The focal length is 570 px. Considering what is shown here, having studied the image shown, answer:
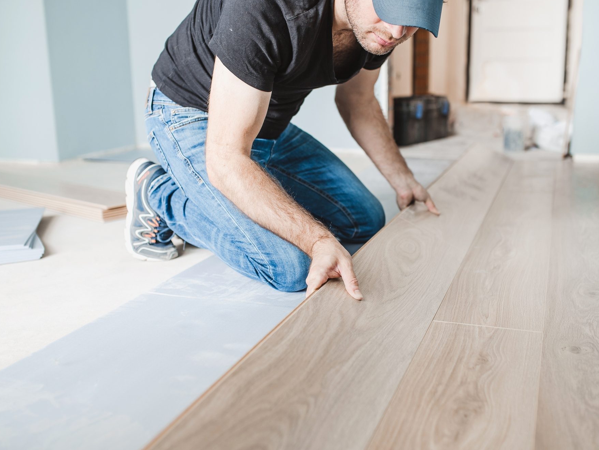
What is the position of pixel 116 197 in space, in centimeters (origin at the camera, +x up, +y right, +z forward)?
(14, -95, 298)

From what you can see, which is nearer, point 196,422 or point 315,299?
point 196,422

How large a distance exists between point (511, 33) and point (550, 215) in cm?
534

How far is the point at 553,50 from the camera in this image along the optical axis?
6.81 m

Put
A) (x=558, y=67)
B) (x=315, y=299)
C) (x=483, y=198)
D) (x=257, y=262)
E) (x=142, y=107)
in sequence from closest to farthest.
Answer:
(x=315, y=299), (x=257, y=262), (x=483, y=198), (x=142, y=107), (x=558, y=67)

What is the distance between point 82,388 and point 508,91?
272 inches

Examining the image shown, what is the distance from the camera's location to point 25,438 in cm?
111

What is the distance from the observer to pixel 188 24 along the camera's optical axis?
6.33ft

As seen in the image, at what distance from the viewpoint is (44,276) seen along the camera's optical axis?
2.05m

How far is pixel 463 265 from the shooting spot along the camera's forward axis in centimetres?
170

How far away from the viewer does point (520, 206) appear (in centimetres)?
252

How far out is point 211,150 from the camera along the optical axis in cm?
156

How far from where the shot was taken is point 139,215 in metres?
2.13

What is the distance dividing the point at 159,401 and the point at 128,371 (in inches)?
6.4

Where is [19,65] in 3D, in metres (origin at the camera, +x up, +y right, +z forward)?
(1.22, -2.13, 4.40)

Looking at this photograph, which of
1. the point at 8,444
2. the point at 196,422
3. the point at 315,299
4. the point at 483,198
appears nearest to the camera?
the point at 196,422

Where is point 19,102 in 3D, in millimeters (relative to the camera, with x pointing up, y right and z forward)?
(952, -2176, 4493)

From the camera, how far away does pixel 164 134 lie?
1.97 meters

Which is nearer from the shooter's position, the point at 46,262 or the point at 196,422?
the point at 196,422

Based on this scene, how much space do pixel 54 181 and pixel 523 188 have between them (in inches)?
105

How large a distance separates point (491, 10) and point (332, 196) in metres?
5.80

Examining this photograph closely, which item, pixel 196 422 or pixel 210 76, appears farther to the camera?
pixel 210 76

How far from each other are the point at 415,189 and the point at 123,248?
120cm
